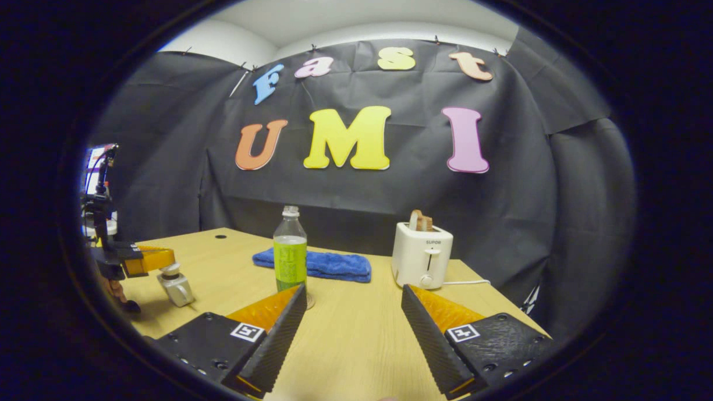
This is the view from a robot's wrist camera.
Measured from the camera, the towel @ (326, 266) is 48 centimeters away.
Measured from the camera, point (272, 147) is 80 centimeters away.
The estimated depth of point (270, 308) from the camera is 9 centimeters.
